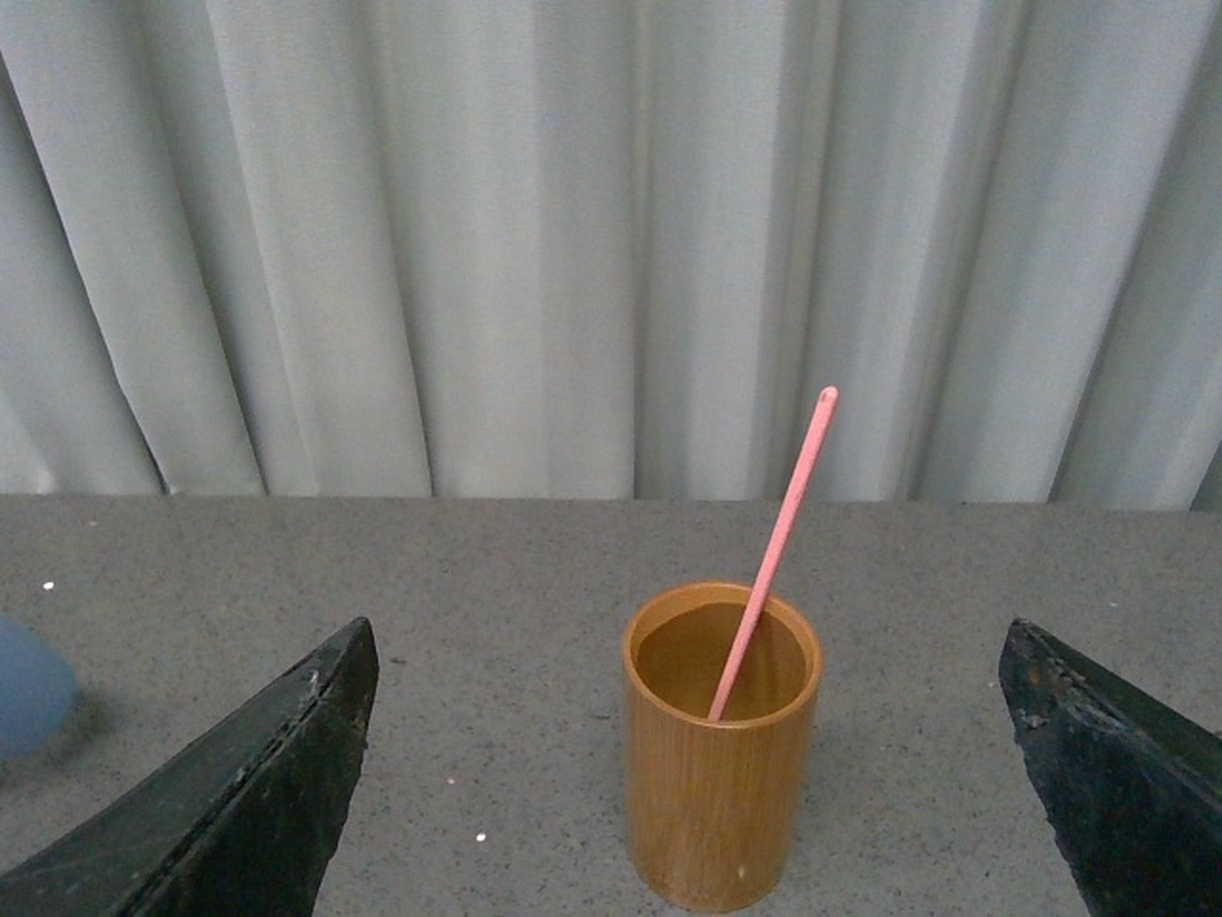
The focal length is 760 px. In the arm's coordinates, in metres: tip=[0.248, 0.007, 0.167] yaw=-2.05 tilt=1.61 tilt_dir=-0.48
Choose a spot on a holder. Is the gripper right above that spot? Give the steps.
Holder: at (722, 784)
Spot straight below the gripper: below the image
Gap right in the image ≈ 0.030 m
Gap up in the image ≈ 0.125 m
Image right, in the arm's axes = (cos(yaw), sin(yaw)) = (cos(-2.05), sin(-2.05)) = (-0.461, -0.887)
Image up, in the arm's axes = (-sin(yaw), cos(yaw)) = (0.887, -0.461)
Move = gap right × image right + gap up × image up = 0.030 × (-0.461, -0.887) + 0.125 × (0.887, -0.461) = (0.097, -0.084) m
Target = tip + move = (0.248, 0.007) + (0.097, -0.084) = (0.345, -0.077) m
Distance to move = √(0.097² + (-0.084)²) = 0.128 m
Lined up (within 0.02 m)? 0.128 ≥ 0.02, so no
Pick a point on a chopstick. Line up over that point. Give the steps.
Chopstick: at (774, 553)
Spot straight below the gripper: below the image
Gap right in the image ≈ 0.056 m
Gap up in the image ≈ 0.183 m
Image right, in the arm's axes = (cos(yaw), sin(yaw)) = (cos(-2.05), sin(-2.05)) = (-0.461, -0.887)
Image up, in the arm's axes = (-sin(yaw), cos(yaw)) = (0.887, -0.461)
Move = gap right × image right + gap up × image up = 0.056 × (-0.461, -0.887) + 0.183 × (0.887, -0.461) = (0.137, -0.134) m
Target = tip + move = (0.248, 0.007) + (0.137, -0.134) = (0.385, -0.127) m
Distance to move = √(0.137² + (-0.134)²) = 0.192 m
Lined up before moving (within 0.02 m)? 0.192 ≥ 0.02, so no
